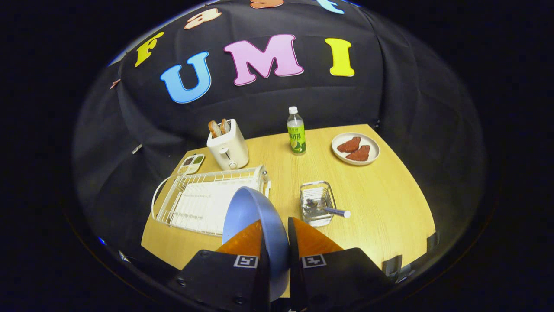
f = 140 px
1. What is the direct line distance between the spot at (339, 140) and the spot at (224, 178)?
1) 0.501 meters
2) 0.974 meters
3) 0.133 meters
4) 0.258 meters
1
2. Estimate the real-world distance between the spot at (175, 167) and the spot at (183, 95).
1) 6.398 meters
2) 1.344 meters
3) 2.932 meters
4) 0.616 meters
4
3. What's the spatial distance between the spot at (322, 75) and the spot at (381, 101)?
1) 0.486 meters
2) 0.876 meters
1
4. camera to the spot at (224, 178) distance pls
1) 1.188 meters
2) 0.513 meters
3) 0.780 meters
2
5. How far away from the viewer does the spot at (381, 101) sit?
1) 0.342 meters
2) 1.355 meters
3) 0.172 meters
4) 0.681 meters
4
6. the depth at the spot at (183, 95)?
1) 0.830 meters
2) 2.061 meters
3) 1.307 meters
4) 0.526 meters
4
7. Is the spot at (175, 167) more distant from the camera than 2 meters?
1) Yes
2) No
2
